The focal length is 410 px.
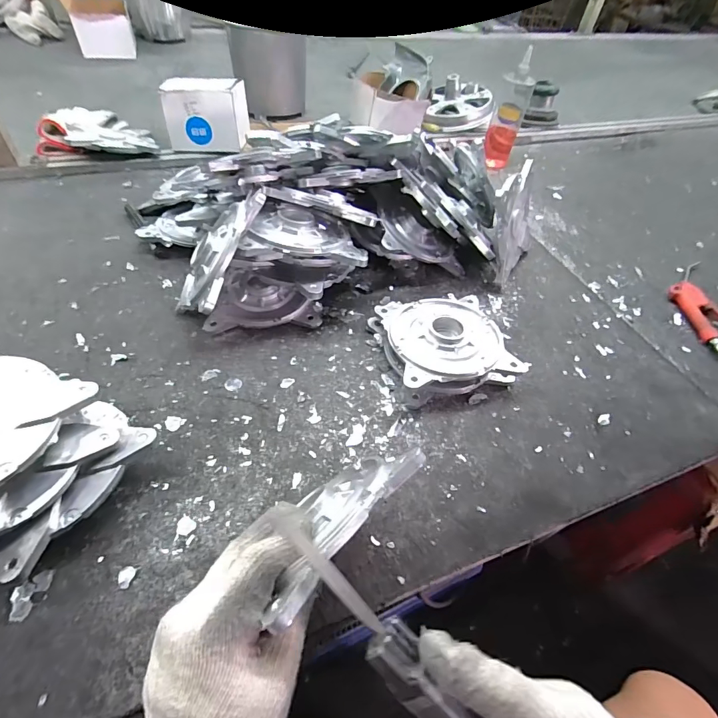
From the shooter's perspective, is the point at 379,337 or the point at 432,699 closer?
the point at 432,699

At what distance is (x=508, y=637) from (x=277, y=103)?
1.326 m

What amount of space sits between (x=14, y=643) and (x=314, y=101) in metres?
1.043

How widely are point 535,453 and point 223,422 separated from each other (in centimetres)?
34.2

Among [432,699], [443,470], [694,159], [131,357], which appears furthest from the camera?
[694,159]

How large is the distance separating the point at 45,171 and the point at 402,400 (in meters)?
0.694

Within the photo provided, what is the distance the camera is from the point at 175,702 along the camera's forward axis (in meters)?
0.210

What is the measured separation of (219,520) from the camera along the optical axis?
375mm

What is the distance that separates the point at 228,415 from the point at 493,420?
300mm

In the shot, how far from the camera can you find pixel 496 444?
1.495 ft

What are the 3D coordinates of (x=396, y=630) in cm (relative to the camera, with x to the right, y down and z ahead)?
(2.1, 15.3, 23.2)

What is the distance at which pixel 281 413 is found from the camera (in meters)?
0.453

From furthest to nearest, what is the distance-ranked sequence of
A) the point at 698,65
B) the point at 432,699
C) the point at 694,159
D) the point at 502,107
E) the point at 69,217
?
the point at 698,65, the point at 694,159, the point at 502,107, the point at 69,217, the point at 432,699

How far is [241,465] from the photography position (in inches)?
16.08

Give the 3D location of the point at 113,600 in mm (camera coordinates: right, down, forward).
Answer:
(-195, 192, 326)

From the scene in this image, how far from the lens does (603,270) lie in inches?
26.62

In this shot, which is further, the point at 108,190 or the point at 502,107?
the point at 502,107

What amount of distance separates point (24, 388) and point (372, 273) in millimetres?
436

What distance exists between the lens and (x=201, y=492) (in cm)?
38.7

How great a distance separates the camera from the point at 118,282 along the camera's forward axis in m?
0.551

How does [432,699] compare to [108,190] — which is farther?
[108,190]

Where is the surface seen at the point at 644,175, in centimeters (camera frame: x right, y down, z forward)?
(61.7, -39.5, 88.4)

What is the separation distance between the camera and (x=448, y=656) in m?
0.214
